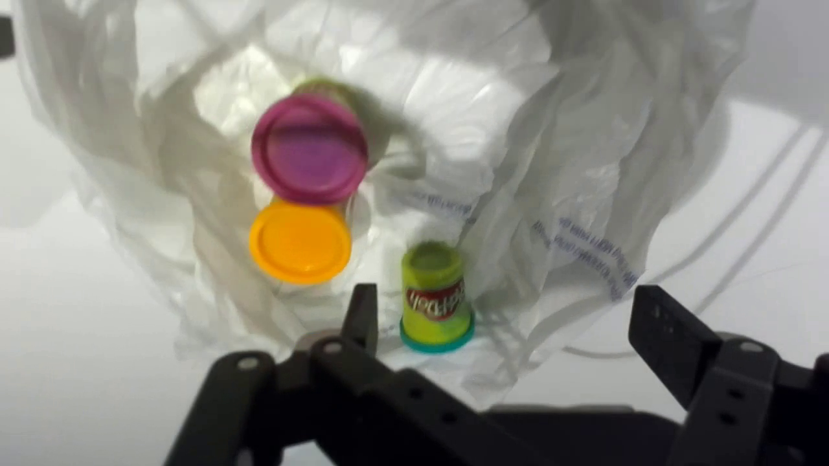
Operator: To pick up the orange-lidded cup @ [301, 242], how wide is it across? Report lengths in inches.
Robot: 2.0 inches.
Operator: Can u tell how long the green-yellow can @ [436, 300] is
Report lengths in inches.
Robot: 2.8 inches.
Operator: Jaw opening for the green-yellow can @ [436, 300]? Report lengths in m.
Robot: 0.040 metres.
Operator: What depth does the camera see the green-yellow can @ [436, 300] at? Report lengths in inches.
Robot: 11.6 inches.
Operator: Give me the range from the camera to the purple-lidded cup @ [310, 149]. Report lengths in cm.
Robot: 21.1 centimetres.
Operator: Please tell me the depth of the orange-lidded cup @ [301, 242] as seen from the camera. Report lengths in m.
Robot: 0.240 metres.
